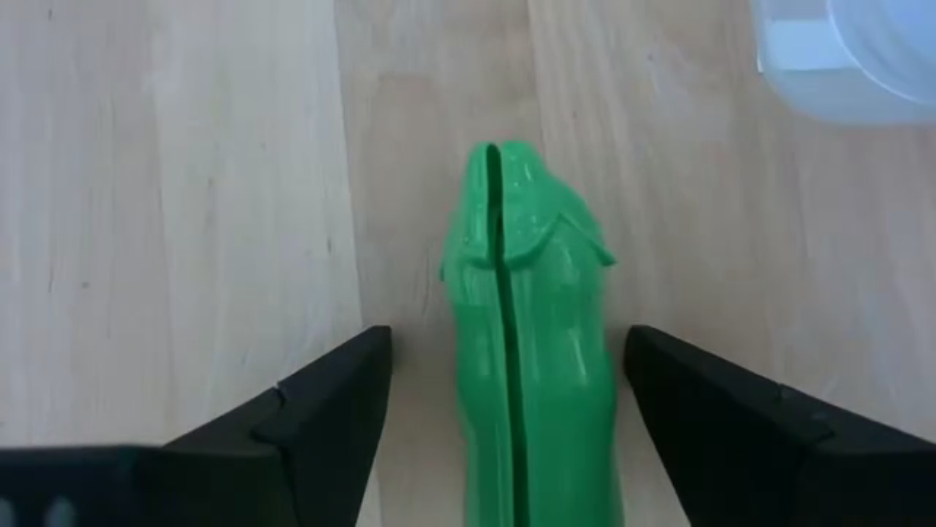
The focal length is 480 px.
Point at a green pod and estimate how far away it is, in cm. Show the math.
Location: (522, 337)
Edges: (456, 337), (605, 332)
Apparent size = √((605 - 456)² + (337 - 332)²) = 149 px
Physical size ≈ 2.7 cm
Distance = focal length · physical size / apparent size = 480 · 2.7 / 149 = 8.7 cm
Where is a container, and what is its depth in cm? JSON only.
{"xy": [857, 53], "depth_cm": 10.3}
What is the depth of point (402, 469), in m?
0.103
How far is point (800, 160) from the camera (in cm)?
10.4
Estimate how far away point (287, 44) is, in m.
0.109
